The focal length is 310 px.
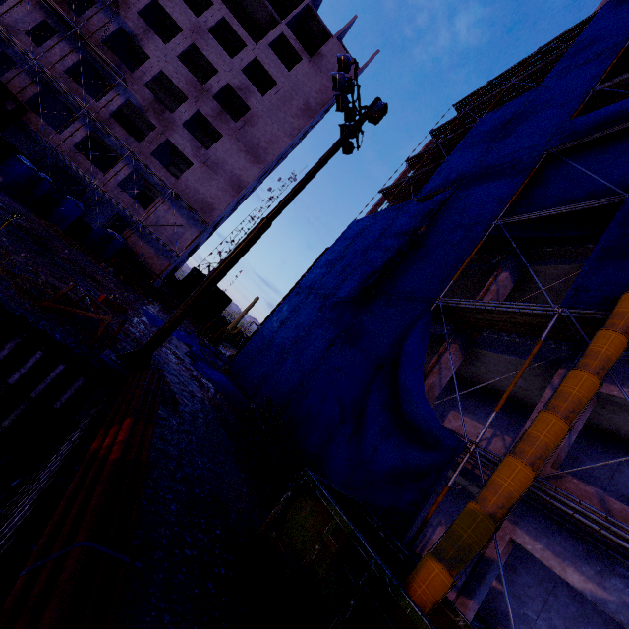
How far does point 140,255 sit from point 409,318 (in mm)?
25997

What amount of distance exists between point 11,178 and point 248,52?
23126 millimetres

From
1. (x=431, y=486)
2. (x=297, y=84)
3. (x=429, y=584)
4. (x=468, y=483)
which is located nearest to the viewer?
(x=429, y=584)

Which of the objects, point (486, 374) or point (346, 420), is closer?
point (346, 420)

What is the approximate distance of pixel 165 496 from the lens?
509 cm

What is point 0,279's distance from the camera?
7.88 metres

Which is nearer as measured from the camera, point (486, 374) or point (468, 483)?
point (468, 483)

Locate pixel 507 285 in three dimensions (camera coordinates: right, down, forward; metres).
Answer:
(7.52, -1.13, 12.24)

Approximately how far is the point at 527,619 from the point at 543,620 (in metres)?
0.42

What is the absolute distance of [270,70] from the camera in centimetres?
3109

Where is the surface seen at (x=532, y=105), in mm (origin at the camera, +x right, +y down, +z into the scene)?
(11583, -11113, 16734)

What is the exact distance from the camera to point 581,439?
10.5 metres

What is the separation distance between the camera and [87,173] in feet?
86.2

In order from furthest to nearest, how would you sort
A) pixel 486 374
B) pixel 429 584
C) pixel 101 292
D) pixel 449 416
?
1. pixel 101 292
2. pixel 449 416
3. pixel 486 374
4. pixel 429 584

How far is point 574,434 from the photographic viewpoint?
7.48m

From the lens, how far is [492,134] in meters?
18.0

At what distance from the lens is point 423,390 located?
8.50 meters

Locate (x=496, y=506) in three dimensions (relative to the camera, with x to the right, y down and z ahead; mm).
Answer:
(2738, 2885, 4723)

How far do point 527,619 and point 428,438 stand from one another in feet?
21.1

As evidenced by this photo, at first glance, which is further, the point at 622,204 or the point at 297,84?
the point at 297,84

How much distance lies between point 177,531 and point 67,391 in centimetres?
482

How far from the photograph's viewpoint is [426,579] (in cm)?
439

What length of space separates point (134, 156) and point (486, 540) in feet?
110
